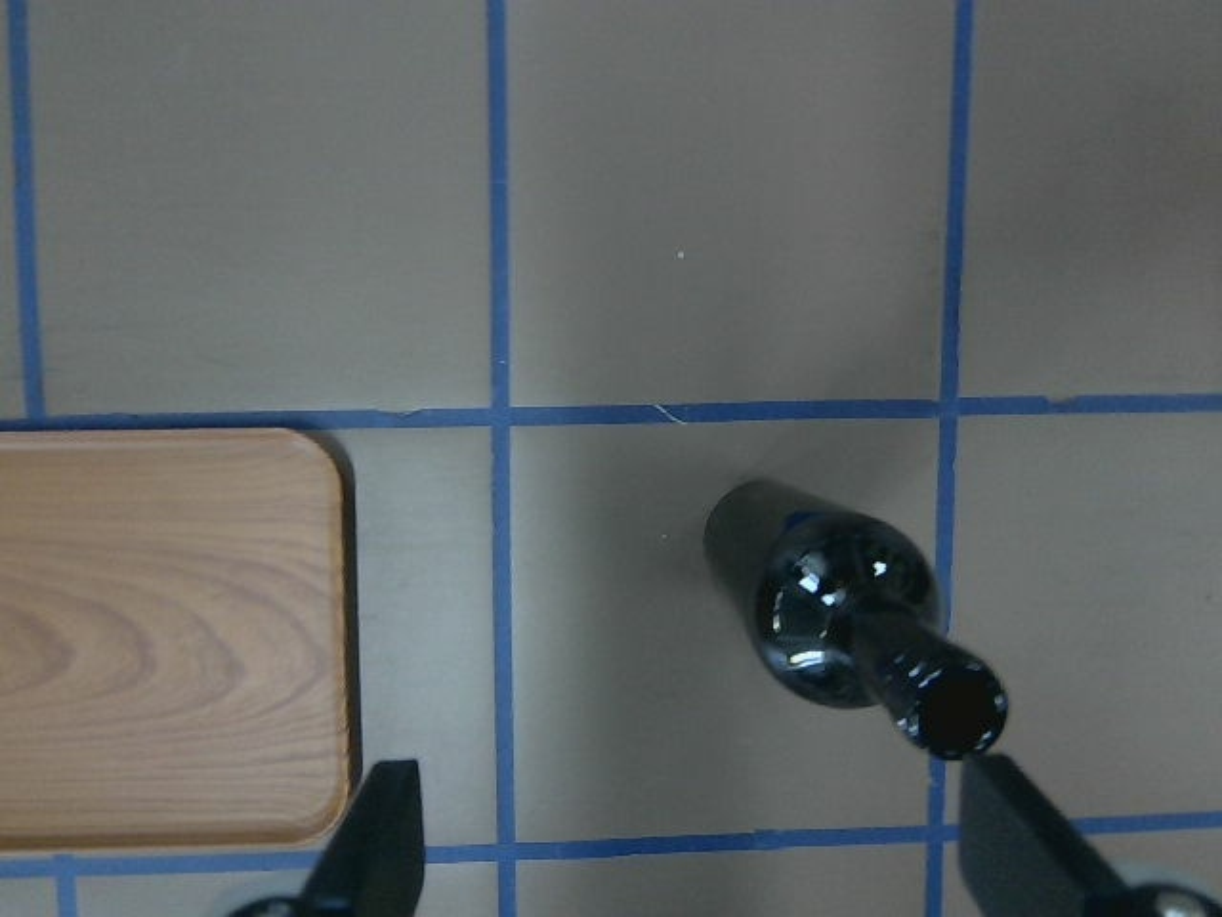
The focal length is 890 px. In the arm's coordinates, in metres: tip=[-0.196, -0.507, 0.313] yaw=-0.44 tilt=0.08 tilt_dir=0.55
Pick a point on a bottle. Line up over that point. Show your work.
Bottle: at (833, 591)
Going straight down, the gripper lands at: (618, 540)
Error right in the picture ≈ 0.072 m
Error up in the picture ≈ 0.003 m
Picture right, in the arm's axes = (cos(yaw), sin(yaw)) = (cos(-0.44), sin(-0.44)) = (0.905, -0.426)
Picture up, in the arm's axes = (-sin(yaw), cos(yaw)) = (0.426, 0.905)
Move = error right × picture right + error up × picture up = 0.072 × (0.905, -0.426) + 0.003 × (0.426, 0.905) = (0.066, -0.028) m
Goal = tip + move = (-0.196, -0.507) + (0.066, -0.028) = (-0.130, -0.535) m
Length of the move = √(0.066² + (-0.028)²) = 0.072 m
Lined up before moving (within 0.02 m)? 0.072 ≥ 0.02, so no
